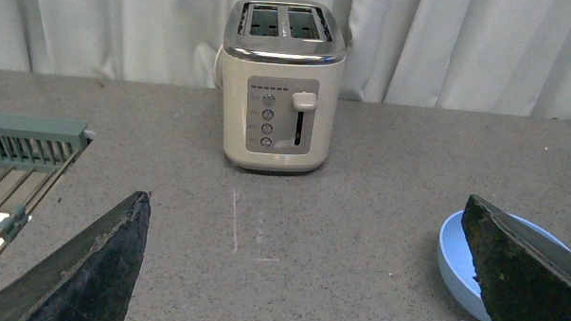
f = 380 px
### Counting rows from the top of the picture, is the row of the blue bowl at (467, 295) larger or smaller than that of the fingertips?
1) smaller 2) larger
2)

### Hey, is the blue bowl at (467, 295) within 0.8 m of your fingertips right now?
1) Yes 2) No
1)

